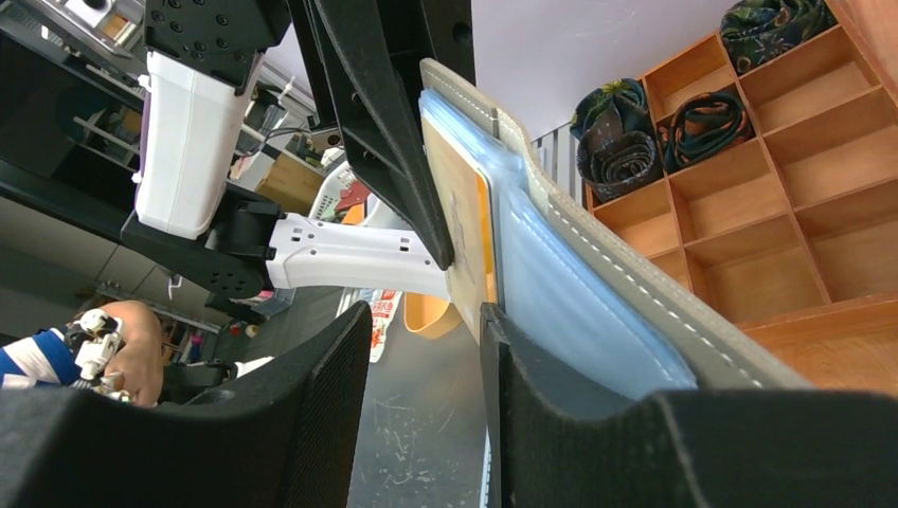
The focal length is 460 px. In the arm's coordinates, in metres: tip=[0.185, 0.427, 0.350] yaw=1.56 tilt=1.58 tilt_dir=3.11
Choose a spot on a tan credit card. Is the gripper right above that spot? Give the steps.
Tan credit card: pixel (463, 187)
Spot straight below the gripper: (741, 497)
Offset right in the image ≈ 0.036 m, after correcting for the viewing angle (in raw pixels, the point is left of the landing spot)
Offset up in the image ≈ 0.015 m
Image right, in the arm's axes = (cos(yaw), sin(yaw)) = (cos(1.56), sin(1.56)) = (0.011, 1.000)
Image up, in the arm's axes = (-sin(yaw), cos(yaw)) = (-1.000, 0.011)
Move = offset right × image right + offset up × image up = 0.036 × (0.011, 1.000) + 0.015 × (-1.000, 0.011) = (-0.015, 0.036) m
Target = tip + move = (0.185, 0.427) + (-0.015, 0.036) = (0.170, 0.463) m
Distance to move = √((-0.015)² + 0.036²) = 0.039 m
Lined up (within 0.02 m)? 0.039 ≥ 0.02, so no
